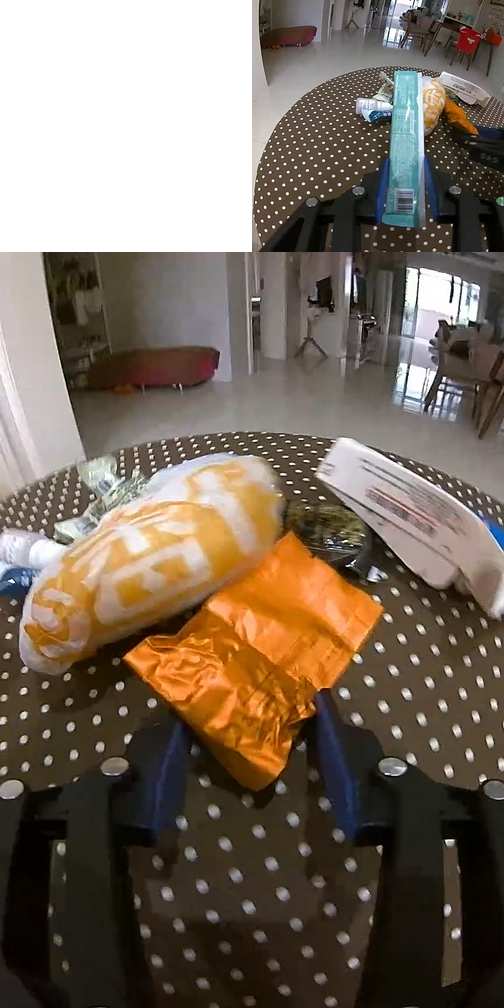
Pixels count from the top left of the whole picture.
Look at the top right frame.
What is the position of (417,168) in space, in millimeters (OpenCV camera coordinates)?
(25, 28, 98)

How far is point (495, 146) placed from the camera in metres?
0.117

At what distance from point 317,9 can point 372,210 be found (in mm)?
3371

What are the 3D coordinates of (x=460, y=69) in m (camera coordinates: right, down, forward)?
(1.527, -1.078, 2.533)

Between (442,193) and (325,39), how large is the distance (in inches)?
139.19

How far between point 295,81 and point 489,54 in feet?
11.984

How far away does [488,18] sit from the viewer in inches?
95.14

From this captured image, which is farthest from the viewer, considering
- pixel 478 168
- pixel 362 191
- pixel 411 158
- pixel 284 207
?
pixel 478 168

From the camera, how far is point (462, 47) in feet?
7.496

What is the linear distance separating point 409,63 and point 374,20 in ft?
9.497

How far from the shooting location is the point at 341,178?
177 mm

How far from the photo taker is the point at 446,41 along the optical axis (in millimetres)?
3501

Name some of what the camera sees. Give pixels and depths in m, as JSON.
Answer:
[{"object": "round dotted table", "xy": [307, 144], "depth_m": 0.206}]

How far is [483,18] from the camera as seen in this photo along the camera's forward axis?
265.3 cm

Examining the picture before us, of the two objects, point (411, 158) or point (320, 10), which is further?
point (320, 10)

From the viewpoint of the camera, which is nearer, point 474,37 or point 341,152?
point 341,152

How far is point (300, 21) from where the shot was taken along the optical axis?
2380mm

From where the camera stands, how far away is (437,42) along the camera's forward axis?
365.6cm
